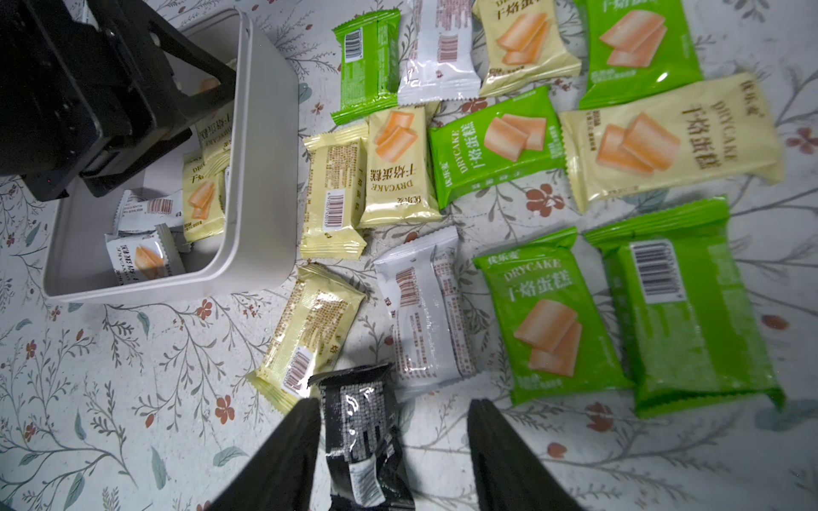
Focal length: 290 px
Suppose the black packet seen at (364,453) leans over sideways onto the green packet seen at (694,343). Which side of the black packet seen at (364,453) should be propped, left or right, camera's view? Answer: right
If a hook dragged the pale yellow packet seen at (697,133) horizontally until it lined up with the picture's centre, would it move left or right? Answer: left
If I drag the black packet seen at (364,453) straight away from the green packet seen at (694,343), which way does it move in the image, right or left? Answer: left
